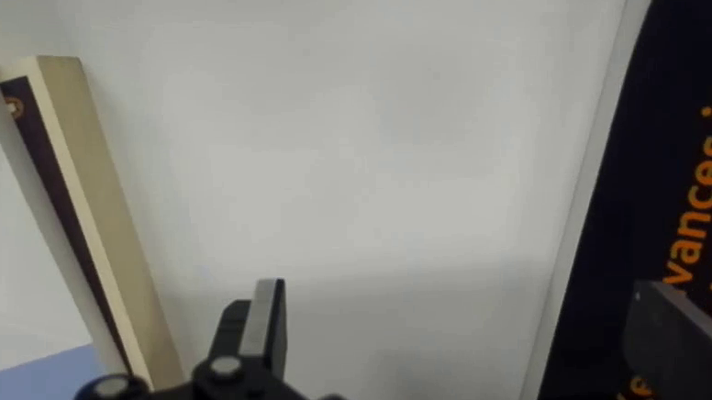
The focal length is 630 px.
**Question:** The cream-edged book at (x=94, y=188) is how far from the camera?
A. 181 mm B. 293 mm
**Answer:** A.

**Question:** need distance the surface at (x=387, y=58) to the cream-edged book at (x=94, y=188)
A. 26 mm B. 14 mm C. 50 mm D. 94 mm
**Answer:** D.

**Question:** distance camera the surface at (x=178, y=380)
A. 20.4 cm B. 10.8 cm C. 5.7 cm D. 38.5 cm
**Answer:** A.

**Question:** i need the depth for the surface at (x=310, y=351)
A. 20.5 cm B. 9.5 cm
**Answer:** A.

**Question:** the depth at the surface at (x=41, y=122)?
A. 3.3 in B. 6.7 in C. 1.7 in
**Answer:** B.

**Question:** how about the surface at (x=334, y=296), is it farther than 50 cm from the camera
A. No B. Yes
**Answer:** A.

